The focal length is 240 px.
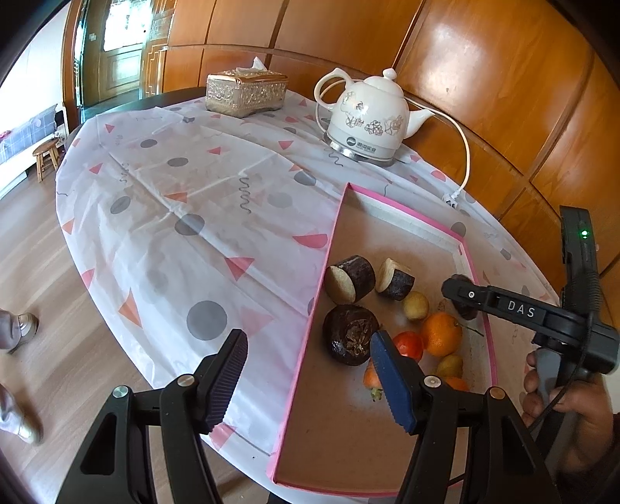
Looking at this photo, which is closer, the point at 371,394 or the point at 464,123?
the point at 371,394

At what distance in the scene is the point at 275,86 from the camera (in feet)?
1.400

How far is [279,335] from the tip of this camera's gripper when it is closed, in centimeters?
4.5

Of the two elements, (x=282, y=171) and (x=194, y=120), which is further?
(x=194, y=120)

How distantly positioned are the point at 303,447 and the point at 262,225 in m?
0.199

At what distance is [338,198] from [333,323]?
0.191 meters

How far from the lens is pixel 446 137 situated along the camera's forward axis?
407mm

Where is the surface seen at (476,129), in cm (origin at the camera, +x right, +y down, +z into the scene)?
(36.4, -30.4, 35.0)

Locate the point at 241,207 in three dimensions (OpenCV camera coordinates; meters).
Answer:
(-0.071, -0.068, 0.244)

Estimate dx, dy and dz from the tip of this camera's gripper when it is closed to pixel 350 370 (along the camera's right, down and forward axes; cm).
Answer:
(3.1, 3.9, 3.2)

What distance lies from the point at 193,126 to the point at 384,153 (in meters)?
0.365

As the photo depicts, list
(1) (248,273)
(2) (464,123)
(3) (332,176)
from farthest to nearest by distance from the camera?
1. (2) (464,123)
2. (3) (332,176)
3. (1) (248,273)

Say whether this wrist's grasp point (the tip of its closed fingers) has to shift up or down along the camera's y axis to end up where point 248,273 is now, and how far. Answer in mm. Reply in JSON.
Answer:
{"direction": "up", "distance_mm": 32}

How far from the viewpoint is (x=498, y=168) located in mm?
368

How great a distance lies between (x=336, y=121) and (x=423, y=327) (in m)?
0.385

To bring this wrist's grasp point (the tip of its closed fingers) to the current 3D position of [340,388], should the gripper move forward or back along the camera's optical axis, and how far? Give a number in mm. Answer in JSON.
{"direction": "forward", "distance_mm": 22}

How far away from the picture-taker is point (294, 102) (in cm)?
52.6

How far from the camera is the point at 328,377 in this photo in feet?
0.510

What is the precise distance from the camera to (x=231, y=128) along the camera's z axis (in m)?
0.366

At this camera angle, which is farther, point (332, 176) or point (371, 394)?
point (332, 176)

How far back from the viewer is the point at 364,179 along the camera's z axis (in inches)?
13.24

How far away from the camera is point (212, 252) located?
195mm

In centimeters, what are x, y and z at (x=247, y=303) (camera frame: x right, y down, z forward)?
(-4.6, 2.6, 17.6)

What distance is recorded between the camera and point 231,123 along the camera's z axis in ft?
1.234

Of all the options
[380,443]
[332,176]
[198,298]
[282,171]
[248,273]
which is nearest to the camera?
[380,443]

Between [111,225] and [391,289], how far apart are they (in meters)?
0.284
